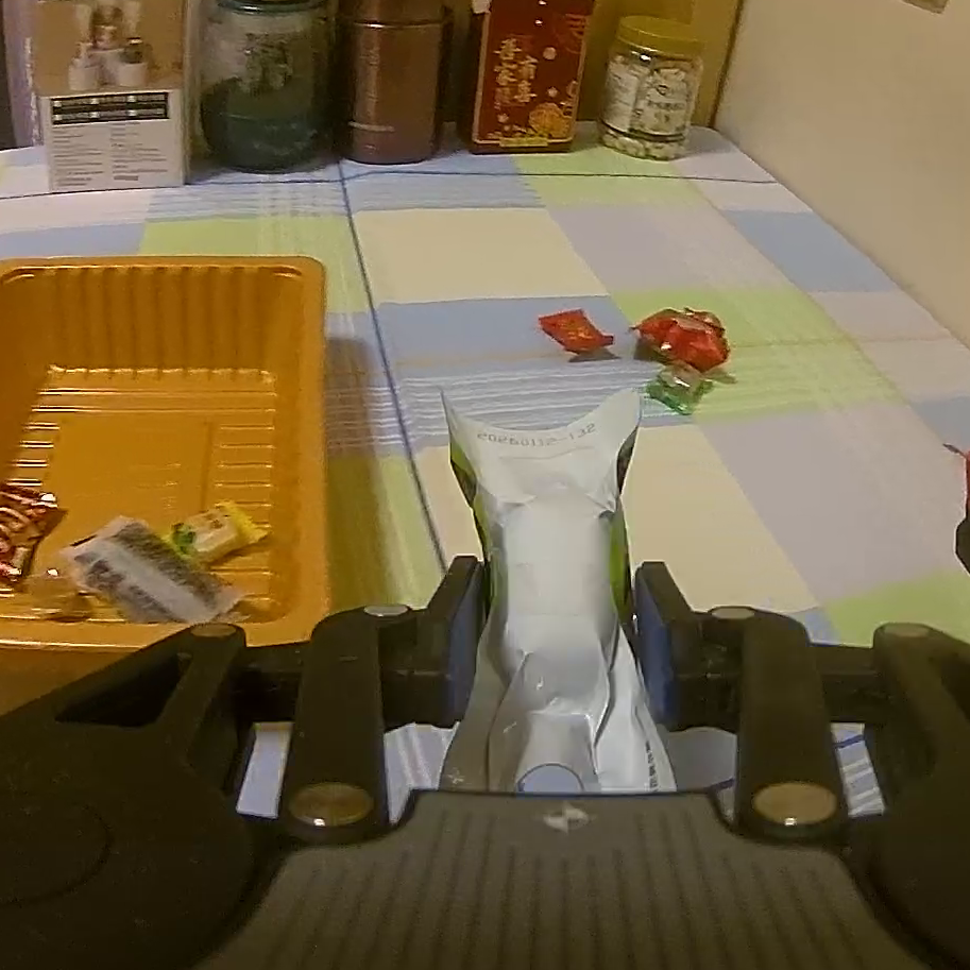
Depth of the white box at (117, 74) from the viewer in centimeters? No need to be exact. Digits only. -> 55
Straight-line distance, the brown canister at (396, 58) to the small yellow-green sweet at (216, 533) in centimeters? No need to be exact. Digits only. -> 49
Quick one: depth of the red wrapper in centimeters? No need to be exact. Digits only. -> 31
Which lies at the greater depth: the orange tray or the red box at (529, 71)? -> red box
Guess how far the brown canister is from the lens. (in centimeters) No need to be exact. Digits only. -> 67
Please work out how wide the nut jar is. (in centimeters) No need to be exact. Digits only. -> 10
